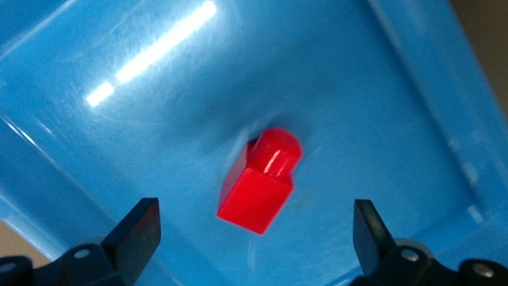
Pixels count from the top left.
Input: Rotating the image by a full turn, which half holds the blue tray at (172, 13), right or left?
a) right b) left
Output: b)
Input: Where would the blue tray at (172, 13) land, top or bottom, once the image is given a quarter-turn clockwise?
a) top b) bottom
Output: a)
